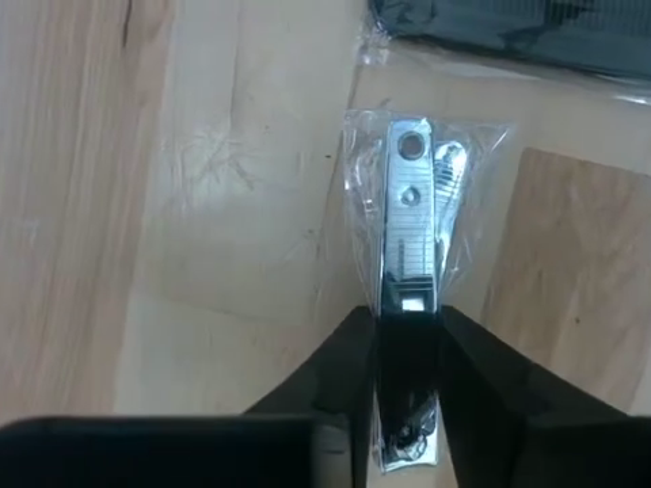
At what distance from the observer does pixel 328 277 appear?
0.114 meters

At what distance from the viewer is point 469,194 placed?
106 millimetres

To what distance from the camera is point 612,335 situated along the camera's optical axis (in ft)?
0.360

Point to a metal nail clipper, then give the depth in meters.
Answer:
(407, 222), 0.102 meters

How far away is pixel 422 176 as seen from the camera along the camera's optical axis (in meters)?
0.102

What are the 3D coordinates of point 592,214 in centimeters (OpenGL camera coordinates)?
(6.8, 0.8, -10.6)

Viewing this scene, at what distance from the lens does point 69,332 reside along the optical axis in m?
0.122

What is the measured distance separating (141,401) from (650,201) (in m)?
0.144

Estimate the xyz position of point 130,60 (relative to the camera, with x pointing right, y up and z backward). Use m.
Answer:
(-0.047, 0.044, -0.111)

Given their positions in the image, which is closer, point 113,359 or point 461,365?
point 461,365

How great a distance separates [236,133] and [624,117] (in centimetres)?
9.7

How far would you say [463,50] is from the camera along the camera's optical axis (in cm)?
10.4

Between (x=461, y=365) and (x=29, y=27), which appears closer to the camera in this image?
(x=461, y=365)

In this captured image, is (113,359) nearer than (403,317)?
No

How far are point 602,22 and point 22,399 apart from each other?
7.01 inches

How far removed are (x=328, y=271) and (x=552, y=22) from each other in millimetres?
82

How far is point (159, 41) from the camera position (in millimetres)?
110

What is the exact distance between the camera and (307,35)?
0.106 m
